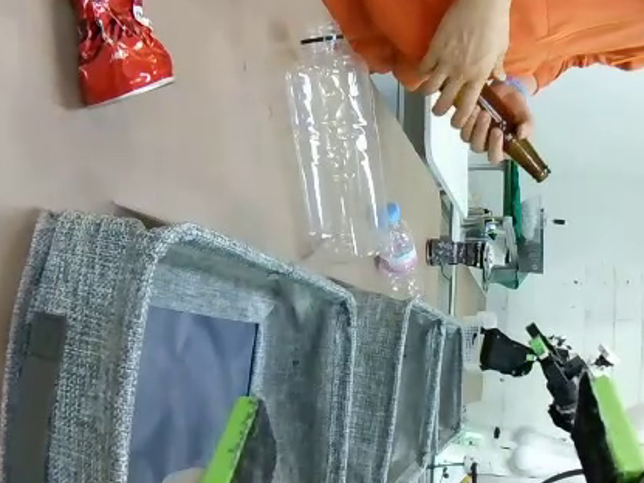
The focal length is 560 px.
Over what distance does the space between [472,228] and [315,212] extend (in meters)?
1.800

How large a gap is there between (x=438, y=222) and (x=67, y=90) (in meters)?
1.030

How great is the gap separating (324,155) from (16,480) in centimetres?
46.6

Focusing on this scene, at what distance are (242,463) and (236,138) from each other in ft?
1.188

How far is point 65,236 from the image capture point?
24.4 cm

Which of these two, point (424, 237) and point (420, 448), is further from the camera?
point (424, 237)

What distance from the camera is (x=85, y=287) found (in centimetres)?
23.3

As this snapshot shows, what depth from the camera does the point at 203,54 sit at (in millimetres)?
399

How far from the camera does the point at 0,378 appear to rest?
9.24 inches

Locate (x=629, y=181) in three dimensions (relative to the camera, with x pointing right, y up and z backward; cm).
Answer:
(197.9, 39.0, -323.9)

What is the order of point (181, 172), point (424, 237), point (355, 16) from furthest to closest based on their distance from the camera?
point (424, 237), point (355, 16), point (181, 172)

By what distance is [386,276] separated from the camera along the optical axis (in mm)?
830

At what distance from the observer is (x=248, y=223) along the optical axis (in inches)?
18.15

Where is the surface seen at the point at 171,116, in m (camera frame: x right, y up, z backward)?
(-0.102, 0.084, -0.365)

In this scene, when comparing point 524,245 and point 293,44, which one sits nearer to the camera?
point 293,44

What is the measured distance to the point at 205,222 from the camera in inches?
15.95

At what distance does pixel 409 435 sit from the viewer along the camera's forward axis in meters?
0.755

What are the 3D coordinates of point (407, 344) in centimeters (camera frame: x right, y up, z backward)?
(12.1, -14.5, -77.8)

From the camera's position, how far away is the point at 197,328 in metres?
0.388

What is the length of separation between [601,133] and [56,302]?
343.0cm

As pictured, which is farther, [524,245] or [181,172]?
[524,245]

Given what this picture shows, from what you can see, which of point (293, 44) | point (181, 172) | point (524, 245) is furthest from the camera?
point (524, 245)

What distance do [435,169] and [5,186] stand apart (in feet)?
3.713
